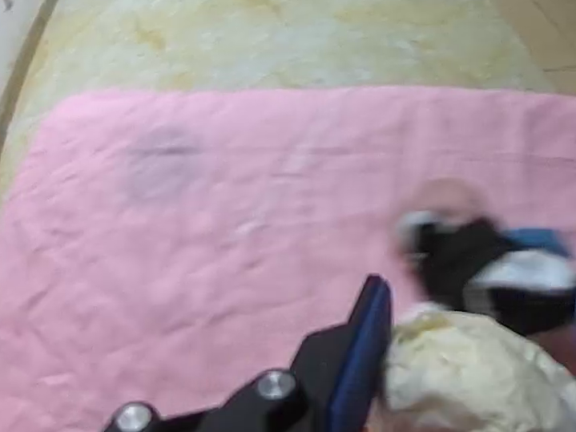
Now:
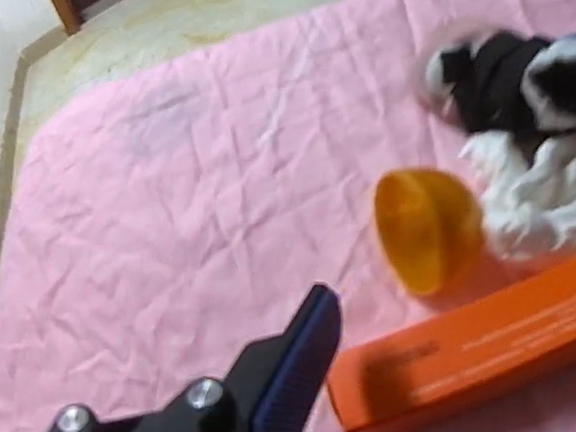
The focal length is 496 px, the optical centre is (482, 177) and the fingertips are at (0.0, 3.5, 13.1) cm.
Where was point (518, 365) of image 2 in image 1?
out of view
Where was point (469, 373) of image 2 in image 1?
out of view
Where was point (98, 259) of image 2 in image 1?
[78, 288]
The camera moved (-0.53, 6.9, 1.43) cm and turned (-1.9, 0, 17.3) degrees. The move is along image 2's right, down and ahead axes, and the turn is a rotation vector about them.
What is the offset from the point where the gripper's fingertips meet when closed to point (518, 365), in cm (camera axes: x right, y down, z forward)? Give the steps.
Match in image 1: out of view, so can't triangulate
Estimated depth ≈ 12.5 cm
Right of the camera ≈ 0.9 cm
Down from the camera ≈ 5.0 cm
Offset = (right, down, depth) - fingertips = (0.9, 5.0, 12.5) - (0.0, 3.5, 13.1) = (0.9, 1.5, -0.6) cm
If I closed now, would that point be between the fingertips? maybe
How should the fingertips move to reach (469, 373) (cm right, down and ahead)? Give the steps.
Match in image 1: out of view, so can't triangulate
Estimated depth ≈ 12.3 cm
Right of the camera ≈ -0.3 cm
Down from the camera ≈ 5.2 cm
Offset = (right, down, depth) - fingertips = (-0.3, 5.2, 12.3) - (0.0, 3.5, 13.1) = (-0.3, 1.7, -0.8) cm
If I closed now, would that point be between the fingertips? maybe
